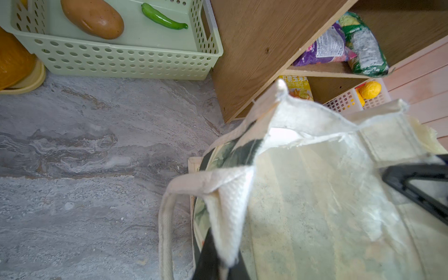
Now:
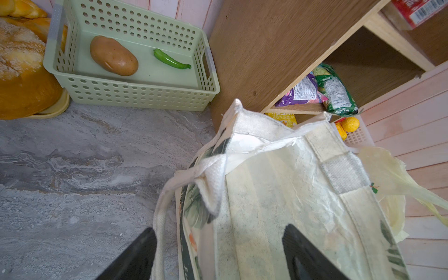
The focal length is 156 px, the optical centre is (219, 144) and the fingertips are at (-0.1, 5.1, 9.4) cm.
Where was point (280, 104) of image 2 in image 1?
[299, 63]
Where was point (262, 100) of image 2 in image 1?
[277, 59]
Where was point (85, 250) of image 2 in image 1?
[85, 237]
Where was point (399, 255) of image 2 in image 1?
out of view
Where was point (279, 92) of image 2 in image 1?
[298, 47]
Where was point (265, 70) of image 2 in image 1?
[282, 17]
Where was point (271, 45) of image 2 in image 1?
out of view
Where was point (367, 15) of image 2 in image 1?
out of view
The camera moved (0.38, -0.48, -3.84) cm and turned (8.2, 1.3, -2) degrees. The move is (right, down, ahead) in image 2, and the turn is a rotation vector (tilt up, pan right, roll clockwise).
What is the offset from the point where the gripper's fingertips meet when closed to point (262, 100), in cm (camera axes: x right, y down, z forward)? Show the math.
In image 1: (277, 59)
Lens distortion: small, but non-square pixels can throw off triangulation
Estimated depth ~ 26.6 cm
Right of the camera ~ 7.4 cm
Down from the camera ~ -7.0 cm
From the fingertips = (right, down, depth) - fingertips = (7.4, -7.0, 26.6) - (-0.1, 5.1, 9.4) = (7.5, -12.1, 17.2) cm
Between the fingers? no
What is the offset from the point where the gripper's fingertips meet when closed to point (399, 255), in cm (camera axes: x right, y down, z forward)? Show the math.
In image 1: out of view, so can't triangulate
Estimated depth ~ 15.2 cm
Right of the camera ~ 17.7 cm
Down from the camera ~ 10.1 cm
From the fingertips = (right, down, depth) - fingertips = (17.7, 10.1, 15.2) - (-0.1, 5.1, 9.4) = (17.8, 5.0, 5.8) cm
Between the fingers? no
